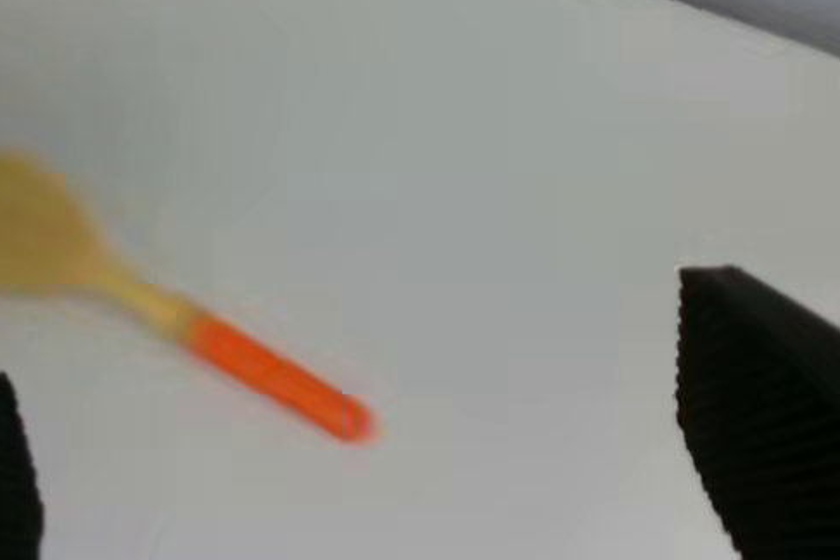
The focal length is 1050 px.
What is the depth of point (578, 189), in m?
0.460
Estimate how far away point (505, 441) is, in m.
0.407
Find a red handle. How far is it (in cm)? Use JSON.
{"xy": [215, 339], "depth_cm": 38.6}
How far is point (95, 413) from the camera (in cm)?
36.9
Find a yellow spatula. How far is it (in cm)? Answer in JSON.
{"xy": [7, 230], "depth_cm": 38.4}
